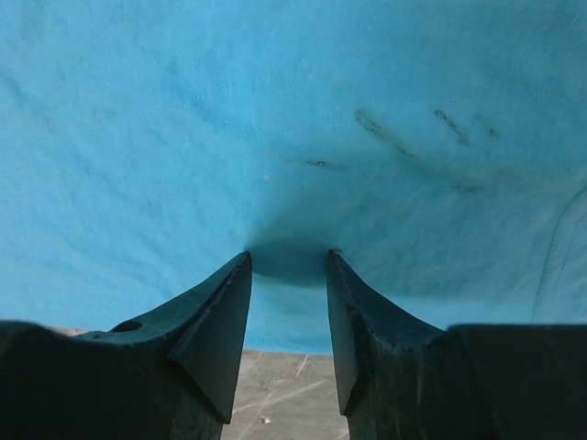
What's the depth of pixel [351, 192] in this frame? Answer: 134 millimetres
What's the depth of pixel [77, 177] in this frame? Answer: 141 millimetres
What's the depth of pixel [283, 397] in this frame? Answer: 202 millimetres
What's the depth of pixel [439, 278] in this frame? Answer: 151 millimetres
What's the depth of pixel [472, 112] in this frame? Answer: 116 millimetres
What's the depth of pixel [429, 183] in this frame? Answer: 130 millimetres
